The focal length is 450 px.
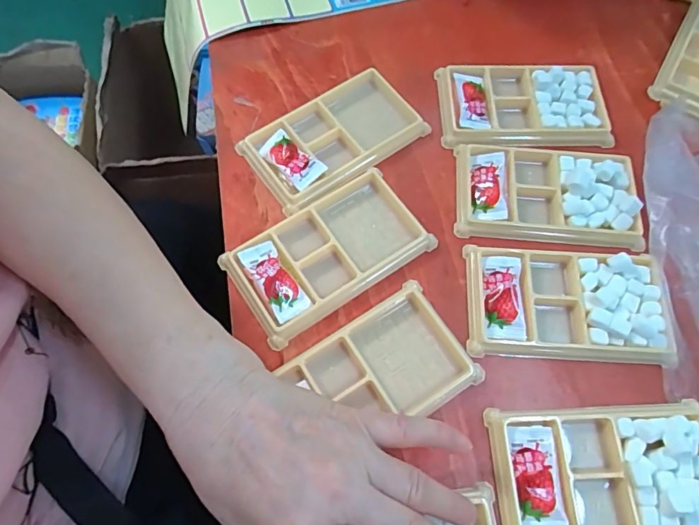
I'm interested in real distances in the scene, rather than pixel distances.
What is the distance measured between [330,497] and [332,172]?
0.729 ft

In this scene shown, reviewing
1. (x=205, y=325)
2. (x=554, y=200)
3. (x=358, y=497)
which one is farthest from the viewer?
(x=554, y=200)

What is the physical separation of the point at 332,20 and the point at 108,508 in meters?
0.43

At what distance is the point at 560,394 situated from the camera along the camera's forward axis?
0.981 feet

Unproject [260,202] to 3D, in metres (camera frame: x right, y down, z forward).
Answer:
(-0.069, -0.046, 0.351)

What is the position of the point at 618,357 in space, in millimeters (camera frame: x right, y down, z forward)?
(181, 64, 305)

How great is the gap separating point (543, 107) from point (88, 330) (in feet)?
1.20

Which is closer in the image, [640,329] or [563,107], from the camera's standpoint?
[640,329]

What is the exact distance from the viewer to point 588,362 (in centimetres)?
30.8

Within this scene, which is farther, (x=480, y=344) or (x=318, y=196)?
(x=318, y=196)

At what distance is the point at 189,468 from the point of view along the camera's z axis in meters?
0.23

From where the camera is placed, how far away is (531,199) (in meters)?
0.35

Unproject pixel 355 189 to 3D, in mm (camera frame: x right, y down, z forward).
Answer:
(5, -56, 350)

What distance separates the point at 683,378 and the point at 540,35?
308mm

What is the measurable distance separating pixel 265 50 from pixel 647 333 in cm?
37.4

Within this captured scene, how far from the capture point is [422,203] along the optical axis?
353 millimetres

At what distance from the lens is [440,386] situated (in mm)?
296

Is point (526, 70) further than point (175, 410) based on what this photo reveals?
Yes

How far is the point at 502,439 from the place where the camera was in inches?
11.01

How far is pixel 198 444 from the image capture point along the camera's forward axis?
22.3 centimetres

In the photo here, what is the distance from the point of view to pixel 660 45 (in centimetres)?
40.2

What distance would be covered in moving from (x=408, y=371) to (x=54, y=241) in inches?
8.68

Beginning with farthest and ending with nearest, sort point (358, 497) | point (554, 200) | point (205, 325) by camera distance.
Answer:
point (554, 200) > point (205, 325) > point (358, 497)
